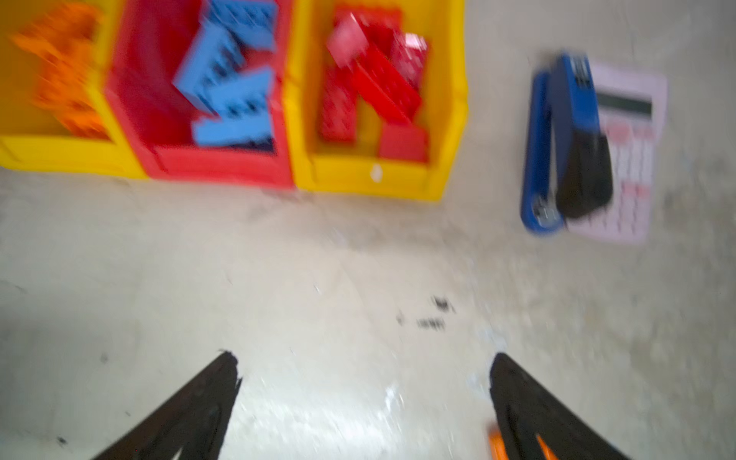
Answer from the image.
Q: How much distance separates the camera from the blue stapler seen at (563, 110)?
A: 21.7 cm
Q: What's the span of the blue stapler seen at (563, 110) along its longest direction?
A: 14.1 cm
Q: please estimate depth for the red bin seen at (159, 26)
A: 20.1 cm
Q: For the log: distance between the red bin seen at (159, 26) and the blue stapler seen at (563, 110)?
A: 33.1 cm
